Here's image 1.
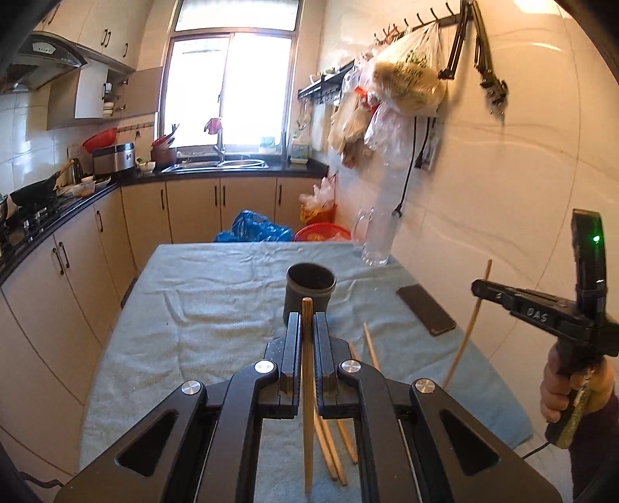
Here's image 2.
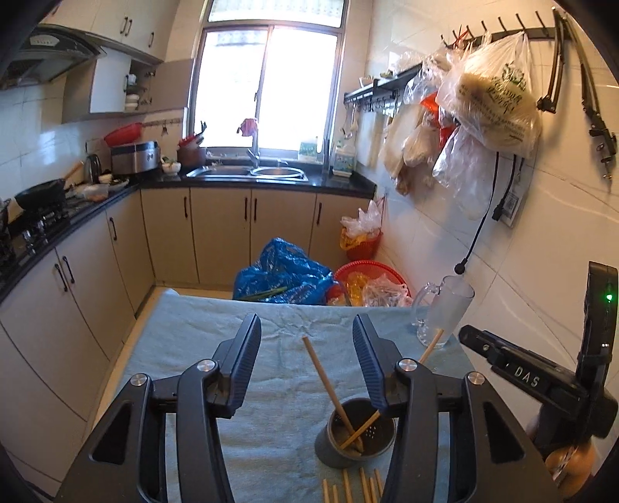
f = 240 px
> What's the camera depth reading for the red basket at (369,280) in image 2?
95.9 centimetres.
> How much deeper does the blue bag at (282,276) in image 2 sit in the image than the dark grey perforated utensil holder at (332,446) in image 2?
65.3 centimetres.
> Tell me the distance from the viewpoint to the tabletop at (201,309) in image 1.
42.5 centimetres.
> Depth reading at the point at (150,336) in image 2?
38.0 centimetres.
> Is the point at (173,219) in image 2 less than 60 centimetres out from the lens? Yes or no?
No.
